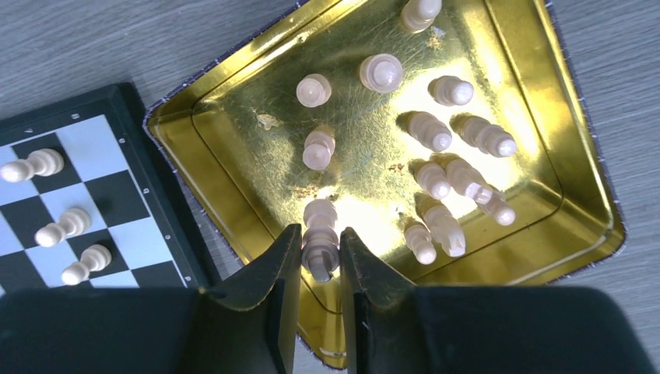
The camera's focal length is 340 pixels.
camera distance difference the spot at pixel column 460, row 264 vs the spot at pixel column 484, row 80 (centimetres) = 3.3
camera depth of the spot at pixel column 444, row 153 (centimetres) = 19.8
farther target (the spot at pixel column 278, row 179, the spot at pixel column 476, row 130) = spot at pixel column 278, row 179
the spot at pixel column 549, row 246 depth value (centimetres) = 18.4
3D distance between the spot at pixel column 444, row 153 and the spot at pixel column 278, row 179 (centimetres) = 10.0
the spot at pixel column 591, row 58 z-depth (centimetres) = 17.9
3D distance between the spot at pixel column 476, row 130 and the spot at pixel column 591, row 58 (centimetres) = 7.5
